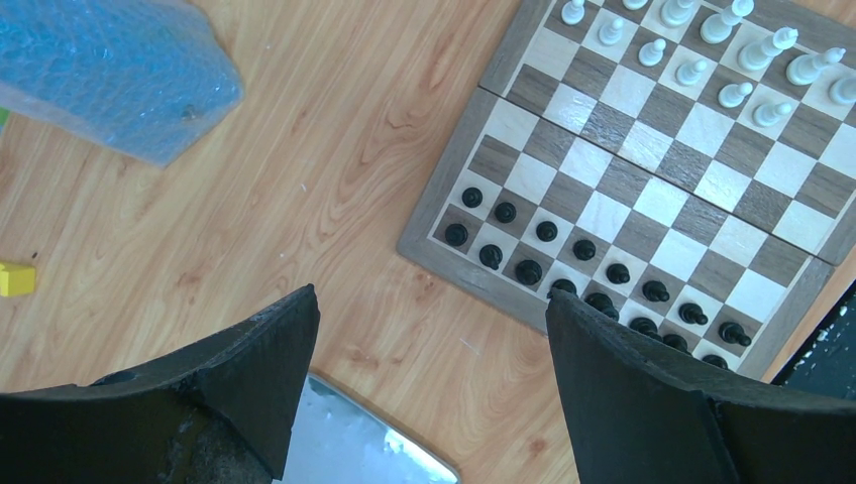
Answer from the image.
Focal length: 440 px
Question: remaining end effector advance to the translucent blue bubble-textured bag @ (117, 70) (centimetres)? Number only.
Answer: 18.2

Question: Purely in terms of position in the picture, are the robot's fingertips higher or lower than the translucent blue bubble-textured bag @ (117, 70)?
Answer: lower

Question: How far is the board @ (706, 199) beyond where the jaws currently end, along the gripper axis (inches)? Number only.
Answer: 5.7

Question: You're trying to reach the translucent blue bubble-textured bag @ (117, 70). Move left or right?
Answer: left

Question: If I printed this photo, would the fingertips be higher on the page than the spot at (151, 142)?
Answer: no

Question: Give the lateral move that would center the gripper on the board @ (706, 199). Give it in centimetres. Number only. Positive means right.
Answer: 19.7

